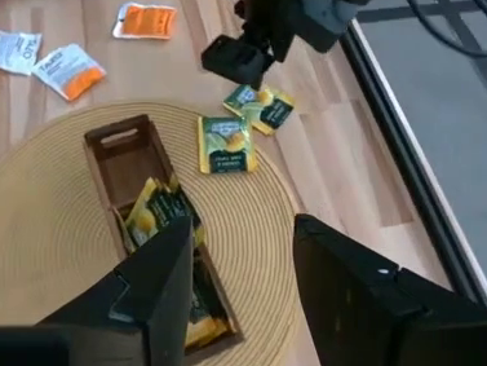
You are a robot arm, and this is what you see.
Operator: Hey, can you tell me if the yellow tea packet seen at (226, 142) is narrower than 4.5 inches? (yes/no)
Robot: yes
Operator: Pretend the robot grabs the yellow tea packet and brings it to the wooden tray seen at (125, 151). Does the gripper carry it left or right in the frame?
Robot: left
